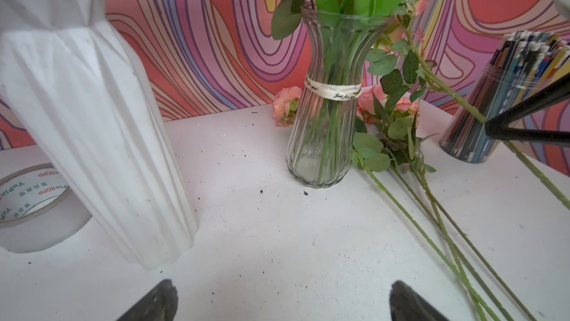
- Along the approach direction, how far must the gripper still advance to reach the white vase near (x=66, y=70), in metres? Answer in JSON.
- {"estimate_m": 0.065}
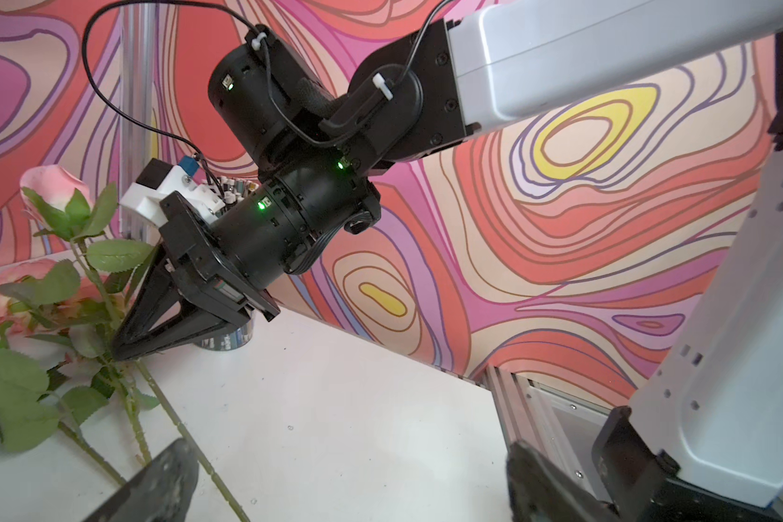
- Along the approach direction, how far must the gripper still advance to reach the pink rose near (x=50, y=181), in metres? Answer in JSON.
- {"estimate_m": 0.199}
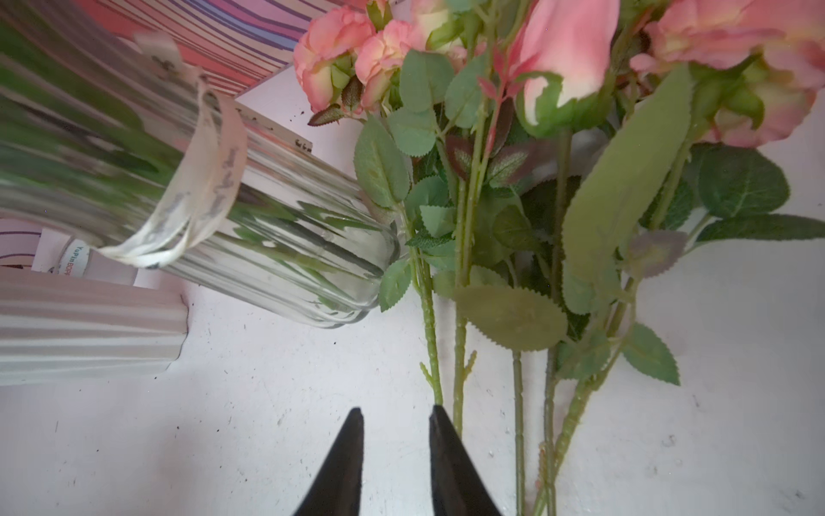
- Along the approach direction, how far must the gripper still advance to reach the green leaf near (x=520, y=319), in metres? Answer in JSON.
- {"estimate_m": 0.048}
